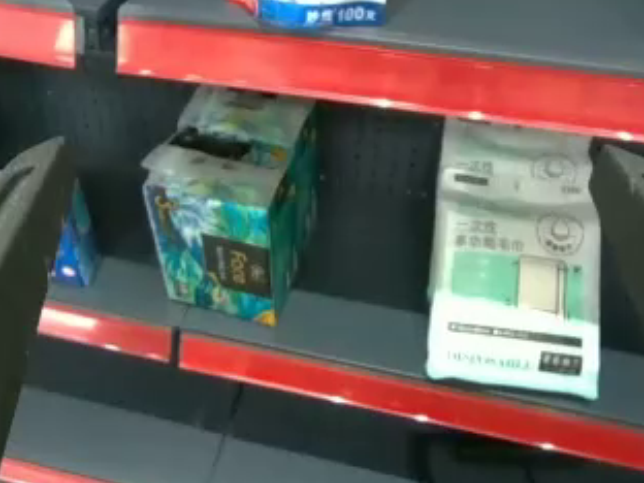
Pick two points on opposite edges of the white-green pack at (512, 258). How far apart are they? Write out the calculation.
Actual size ≈ 16.6 cm
Edges: (435, 255), (598, 262)
Size in pixels = √((598 − 435)² + (262 − 255)²) = 163 px
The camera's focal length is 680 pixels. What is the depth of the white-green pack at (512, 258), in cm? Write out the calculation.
Depth = focal length × actual size ÷ size in pixels = 680 × 16.6 ÷ 163 = 69.3 cm
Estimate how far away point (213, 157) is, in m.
0.64
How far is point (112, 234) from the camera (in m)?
0.81
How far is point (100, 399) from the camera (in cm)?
100.3
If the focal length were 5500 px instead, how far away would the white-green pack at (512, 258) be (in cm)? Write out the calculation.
Depth = focal length × actual size ÷ size in pixels = 5500 × 16.6 ÷ 163 = 560.1 cm
